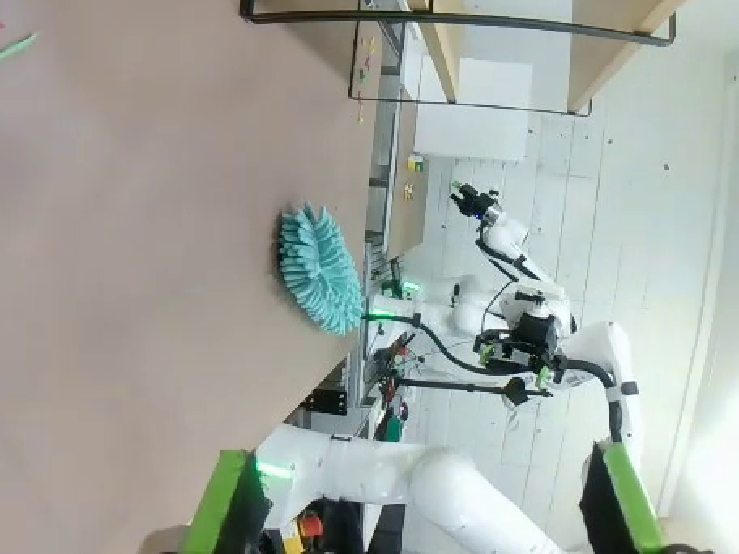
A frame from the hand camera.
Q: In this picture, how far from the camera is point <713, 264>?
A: About 104.8 inches.
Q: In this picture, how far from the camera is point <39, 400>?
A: About 10.8 inches.
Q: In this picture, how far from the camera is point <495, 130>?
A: About 98.9 inches.
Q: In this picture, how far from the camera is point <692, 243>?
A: About 105.4 inches.
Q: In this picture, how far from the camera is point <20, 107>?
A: About 9.5 inches.
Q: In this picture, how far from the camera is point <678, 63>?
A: About 101.3 inches.
